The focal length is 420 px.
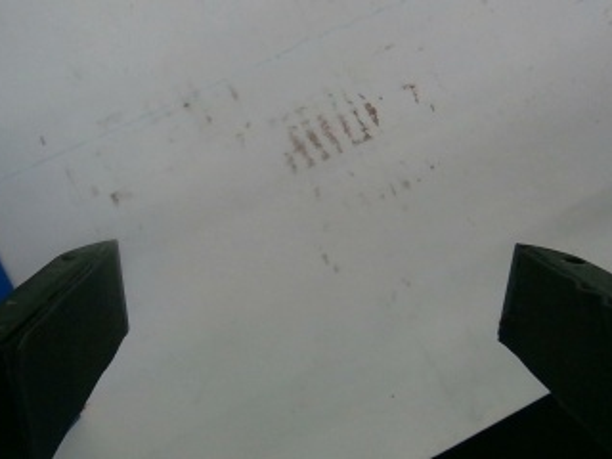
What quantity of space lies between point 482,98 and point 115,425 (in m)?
0.34

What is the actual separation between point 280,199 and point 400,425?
178mm

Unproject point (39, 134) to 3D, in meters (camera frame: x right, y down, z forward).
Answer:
(-0.169, -0.060, 0.246)

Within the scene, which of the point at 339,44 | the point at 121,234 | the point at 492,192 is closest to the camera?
the point at 121,234

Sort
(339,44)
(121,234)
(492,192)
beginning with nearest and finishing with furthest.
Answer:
(121,234)
(339,44)
(492,192)

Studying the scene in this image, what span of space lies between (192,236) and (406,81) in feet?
0.59

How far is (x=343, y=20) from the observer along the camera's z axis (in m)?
0.28

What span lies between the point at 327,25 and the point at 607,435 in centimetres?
27.3

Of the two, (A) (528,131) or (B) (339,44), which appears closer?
(B) (339,44)

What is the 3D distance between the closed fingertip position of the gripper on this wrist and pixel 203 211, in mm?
169

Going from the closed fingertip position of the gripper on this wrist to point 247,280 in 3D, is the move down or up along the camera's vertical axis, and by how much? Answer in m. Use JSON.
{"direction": "down", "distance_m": 0.027}

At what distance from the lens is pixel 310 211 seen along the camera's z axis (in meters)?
0.28

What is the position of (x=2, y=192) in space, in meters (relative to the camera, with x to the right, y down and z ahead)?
(-0.190, -0.023, 0.242)

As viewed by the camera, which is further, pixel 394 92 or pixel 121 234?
pixel 394 92

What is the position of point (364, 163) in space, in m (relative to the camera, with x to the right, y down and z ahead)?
(0.039, -0.045, 0.288)

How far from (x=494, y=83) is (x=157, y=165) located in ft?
0.80

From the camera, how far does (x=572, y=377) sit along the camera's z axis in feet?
0.27

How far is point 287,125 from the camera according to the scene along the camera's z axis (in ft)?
0.91

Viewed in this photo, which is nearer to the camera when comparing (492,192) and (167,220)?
(167,220)

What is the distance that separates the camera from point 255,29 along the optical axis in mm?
273

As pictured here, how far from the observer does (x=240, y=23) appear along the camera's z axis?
27.1 centimetres

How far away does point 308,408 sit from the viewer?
28.2 centimetres

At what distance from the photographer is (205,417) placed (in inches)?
10.53

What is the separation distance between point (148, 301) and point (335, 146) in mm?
161

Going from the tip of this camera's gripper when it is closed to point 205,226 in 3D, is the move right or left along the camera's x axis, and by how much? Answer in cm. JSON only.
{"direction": "left", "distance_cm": 6.6}

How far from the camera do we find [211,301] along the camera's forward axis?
0.27 metres

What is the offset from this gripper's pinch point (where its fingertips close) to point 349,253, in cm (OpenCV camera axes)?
(2.8, 1.0, 17.3)
